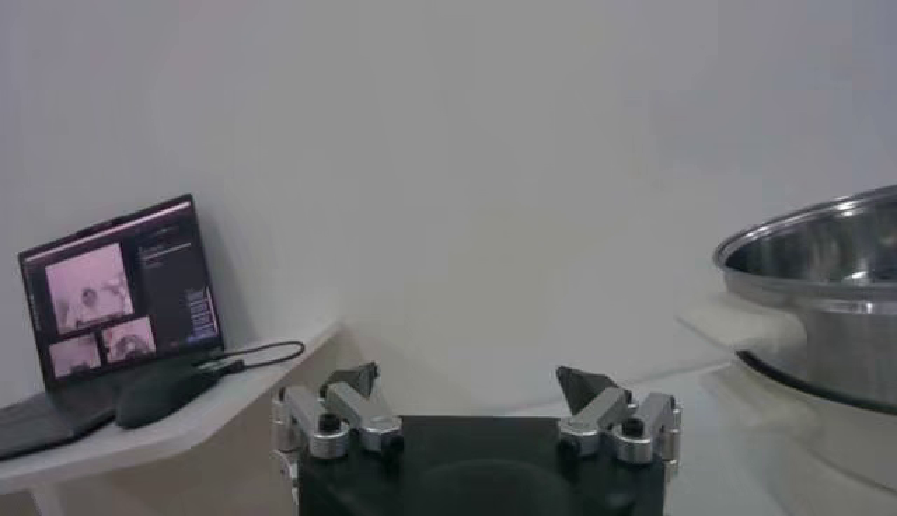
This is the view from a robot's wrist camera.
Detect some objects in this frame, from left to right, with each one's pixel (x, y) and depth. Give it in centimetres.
black laptop: [112, 302], 76.0 cm
stainless steel pot: [809, 304], 26.9 cm

